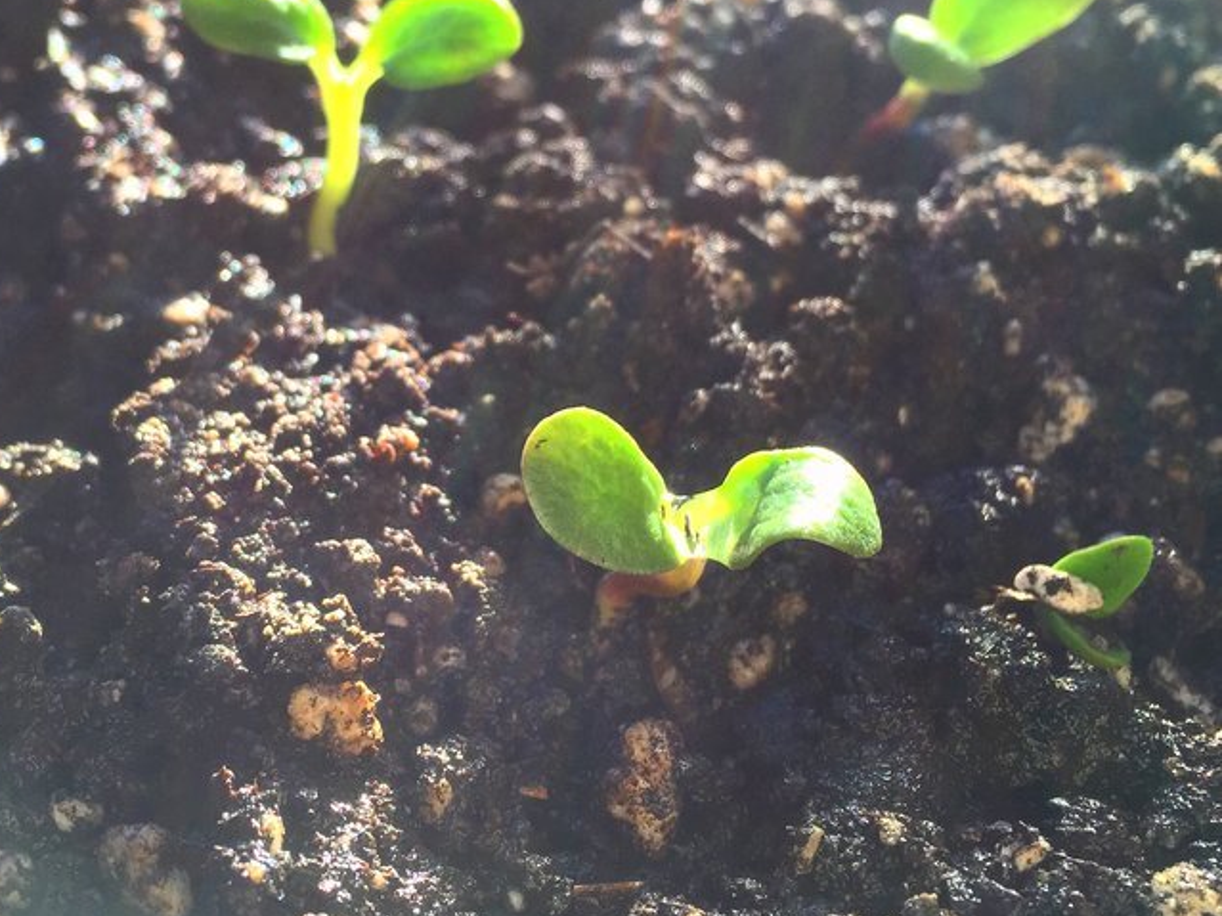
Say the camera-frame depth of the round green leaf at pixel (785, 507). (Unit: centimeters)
Around 13.5 centimeters.
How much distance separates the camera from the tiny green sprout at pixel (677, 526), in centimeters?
Around 14.5 centimeters.
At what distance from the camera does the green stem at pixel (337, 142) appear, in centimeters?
Around 17.4 centimeters.
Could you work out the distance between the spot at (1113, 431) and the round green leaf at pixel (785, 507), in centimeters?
Around 4.5 centimeters.
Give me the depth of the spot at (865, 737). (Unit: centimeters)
Around 14.8 centimeters.
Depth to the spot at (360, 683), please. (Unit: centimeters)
Around 14.7 centimeters.
